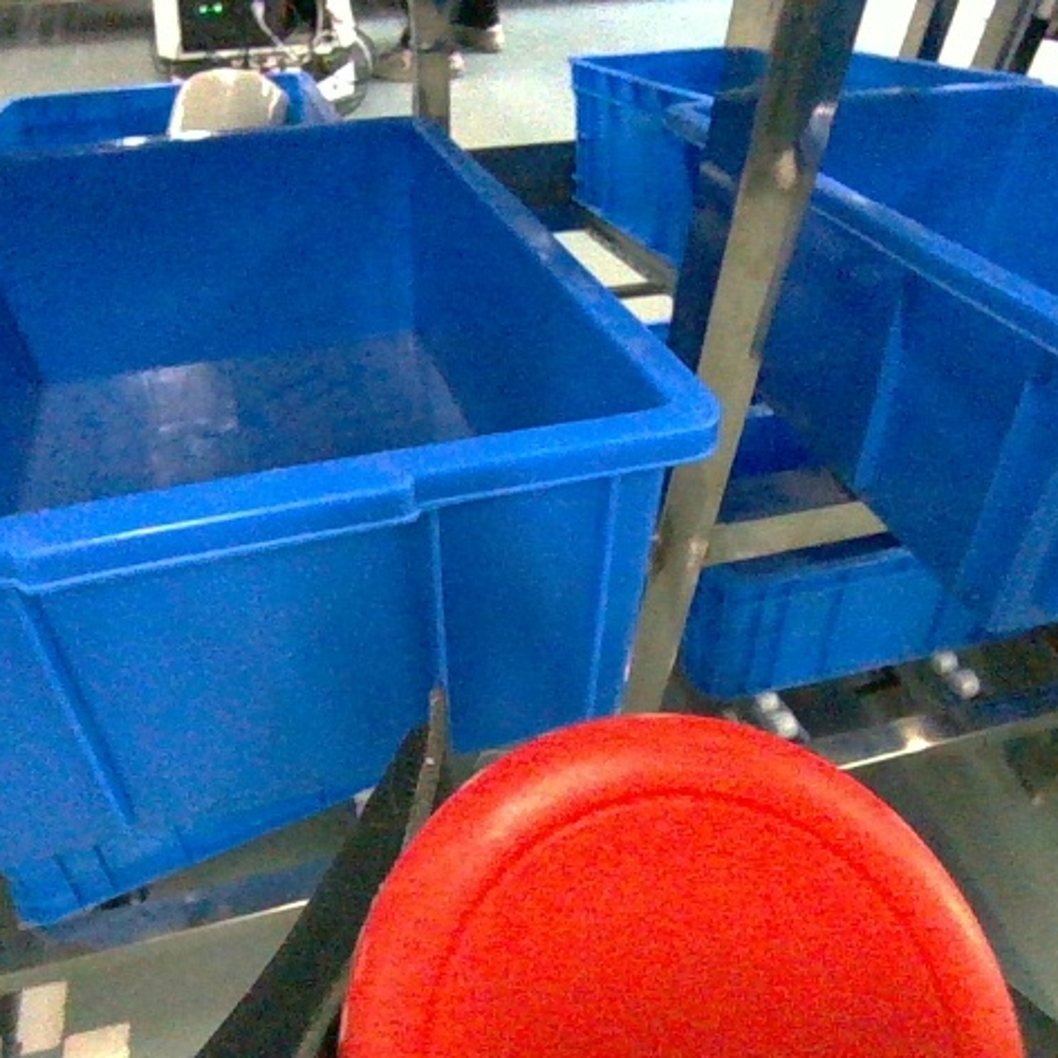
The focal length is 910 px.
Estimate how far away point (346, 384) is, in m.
0.698
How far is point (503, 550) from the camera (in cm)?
32.5
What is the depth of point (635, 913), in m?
0.061
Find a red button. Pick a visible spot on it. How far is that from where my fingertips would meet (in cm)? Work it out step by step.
Where the fingertips would meet: at (574, 758), depth: about 10.0 cm
Red button: at (691, 920), depth: about 6.1 cm
Forward = object depth - fingertip depth = 6.1 - 10.0 = -3.9 cm
Right of the fingertips: about 0.5 cm
Down from the fingertips: about 0.2 cm
Distance = sqrt(forward^2 + right^2 + down^2) = sqrt((-3.9)^2 + 0.5^2 + 0.2^2) = 3.9 cm
